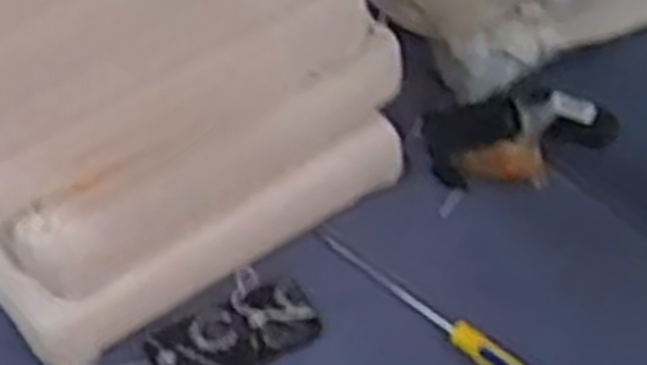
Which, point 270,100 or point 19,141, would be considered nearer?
point 19,141

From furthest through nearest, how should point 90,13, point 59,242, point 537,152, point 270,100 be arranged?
point 537,152
point 270,100
point 59,242
point 90,13

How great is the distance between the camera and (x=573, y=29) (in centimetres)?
132.2

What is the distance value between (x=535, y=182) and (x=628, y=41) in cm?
27.5

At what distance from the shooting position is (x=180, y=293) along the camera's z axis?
1107mm

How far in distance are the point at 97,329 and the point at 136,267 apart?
76 millimetres

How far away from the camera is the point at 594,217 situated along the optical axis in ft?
3.926

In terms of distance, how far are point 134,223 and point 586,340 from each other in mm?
469

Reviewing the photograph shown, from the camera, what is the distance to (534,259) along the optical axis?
116.0 centimetres

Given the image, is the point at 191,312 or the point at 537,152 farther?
the point at 537,152

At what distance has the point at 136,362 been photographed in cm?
106.5

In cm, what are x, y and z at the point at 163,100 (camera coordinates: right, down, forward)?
(-14.5, -7.4, 100.2)

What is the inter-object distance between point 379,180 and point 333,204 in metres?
0.064

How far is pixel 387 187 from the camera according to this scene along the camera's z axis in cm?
123.9

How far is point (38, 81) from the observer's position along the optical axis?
89.9 centimetres

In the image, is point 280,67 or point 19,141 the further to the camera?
point 280,67

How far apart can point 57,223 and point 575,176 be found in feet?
1.893

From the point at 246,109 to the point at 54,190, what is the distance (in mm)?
205

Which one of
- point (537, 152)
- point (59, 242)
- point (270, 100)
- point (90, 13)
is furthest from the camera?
point (537, 152)

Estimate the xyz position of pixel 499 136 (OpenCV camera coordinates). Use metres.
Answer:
(0.199, -0.052, 1.225)

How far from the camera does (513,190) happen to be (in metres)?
1.223

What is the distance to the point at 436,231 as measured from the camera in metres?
1.179

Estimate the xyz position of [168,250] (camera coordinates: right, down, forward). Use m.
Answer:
(-0.151, 0.066, 1.072)
